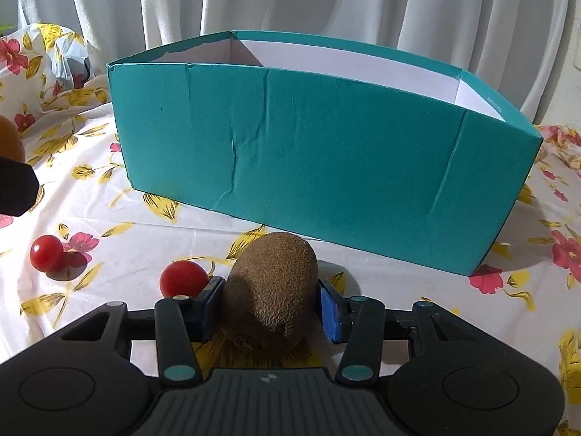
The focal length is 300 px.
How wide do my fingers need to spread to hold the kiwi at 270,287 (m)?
0.038
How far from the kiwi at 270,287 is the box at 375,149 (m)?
0.091
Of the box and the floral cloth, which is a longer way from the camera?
floral cloth
